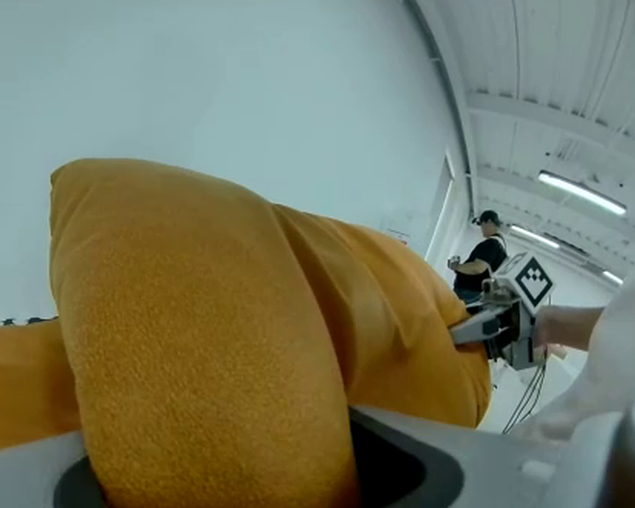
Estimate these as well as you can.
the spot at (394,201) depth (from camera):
173 centimetres
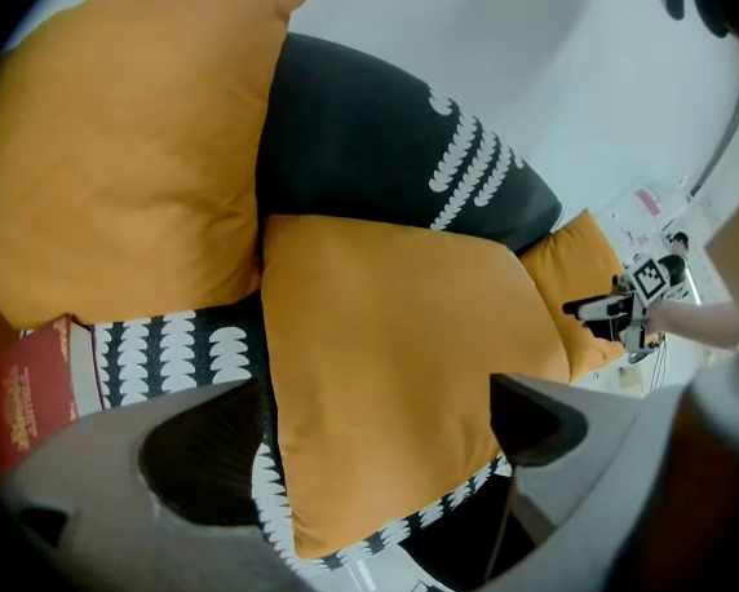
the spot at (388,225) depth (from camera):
29 centimetres
